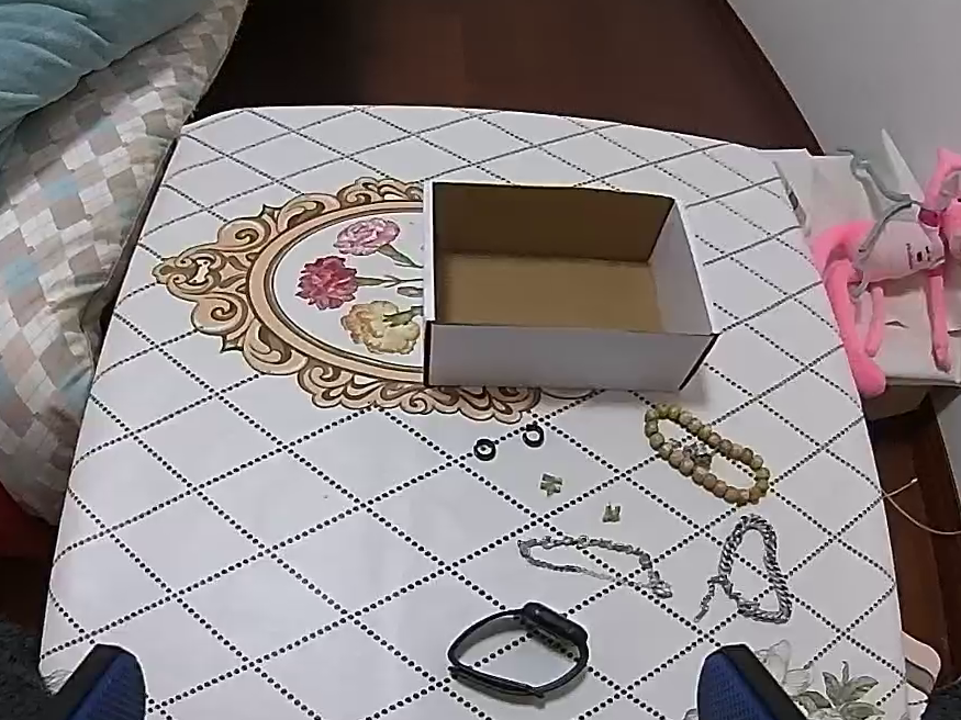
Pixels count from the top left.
> The cardboard box and the black smartwatch: which is further from the camera?
cardboard box
> how long the black smartwatch is? Report lengths in centimeters.
7.9
